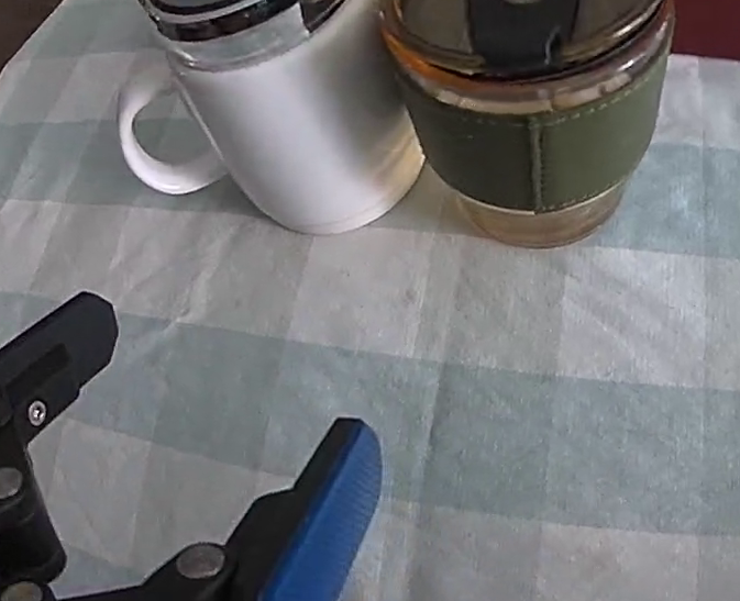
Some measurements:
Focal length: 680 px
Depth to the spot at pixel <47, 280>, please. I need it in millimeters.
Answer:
320 millimeters
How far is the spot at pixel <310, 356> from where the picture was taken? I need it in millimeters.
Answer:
261 millimeters
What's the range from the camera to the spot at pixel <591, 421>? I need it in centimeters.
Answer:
22.1 centimeters
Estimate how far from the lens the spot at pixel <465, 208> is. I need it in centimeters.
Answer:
24.9 centimeters
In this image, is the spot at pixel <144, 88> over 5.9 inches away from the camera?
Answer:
Yes
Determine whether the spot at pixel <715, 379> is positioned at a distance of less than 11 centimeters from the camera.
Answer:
No
